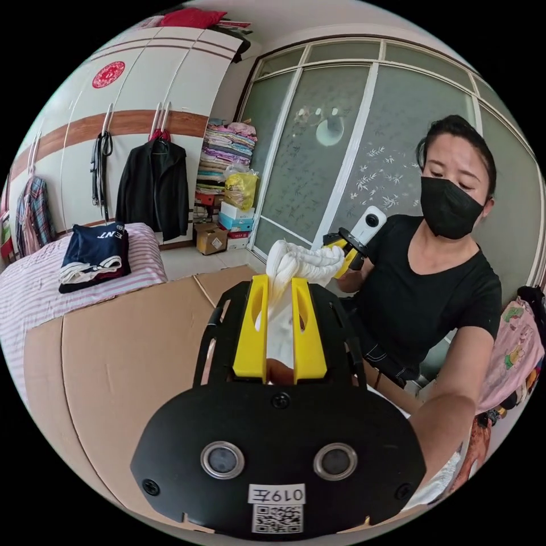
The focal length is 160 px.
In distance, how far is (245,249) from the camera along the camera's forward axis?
2789 mm

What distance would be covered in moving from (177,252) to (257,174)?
1.641 m

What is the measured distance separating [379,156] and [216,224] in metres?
2.441

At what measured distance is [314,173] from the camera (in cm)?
163.5

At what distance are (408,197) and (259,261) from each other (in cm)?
215.5

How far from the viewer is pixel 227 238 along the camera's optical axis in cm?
243.6

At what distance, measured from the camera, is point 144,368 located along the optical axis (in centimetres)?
30.5

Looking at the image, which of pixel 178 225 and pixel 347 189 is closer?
pixel 347 189

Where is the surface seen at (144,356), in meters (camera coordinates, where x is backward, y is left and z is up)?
(-0.330, 0.372, -0.226)

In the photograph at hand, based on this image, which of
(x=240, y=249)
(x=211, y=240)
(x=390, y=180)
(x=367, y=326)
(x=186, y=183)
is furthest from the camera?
(x=240, y=249)

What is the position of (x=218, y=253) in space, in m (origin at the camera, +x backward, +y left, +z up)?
(-2.424, 0.903, 0.362)

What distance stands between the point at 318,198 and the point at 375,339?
1629mm

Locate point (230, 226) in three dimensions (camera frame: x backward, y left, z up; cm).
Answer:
(-229.1, 67.2, 75.4)

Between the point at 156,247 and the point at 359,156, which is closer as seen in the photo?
the point at 156,247

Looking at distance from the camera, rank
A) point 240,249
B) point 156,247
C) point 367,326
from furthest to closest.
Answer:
point 240,249 > point 156,247 > point 367,326

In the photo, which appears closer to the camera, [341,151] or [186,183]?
[341,151]

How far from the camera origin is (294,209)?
1.992 metres

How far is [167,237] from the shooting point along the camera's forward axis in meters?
1.717

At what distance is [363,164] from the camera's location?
3.907ft

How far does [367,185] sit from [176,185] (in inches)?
81.05

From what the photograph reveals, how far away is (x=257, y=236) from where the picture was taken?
2652 mm

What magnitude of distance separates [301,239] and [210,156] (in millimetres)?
1728

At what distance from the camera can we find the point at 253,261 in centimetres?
253.0
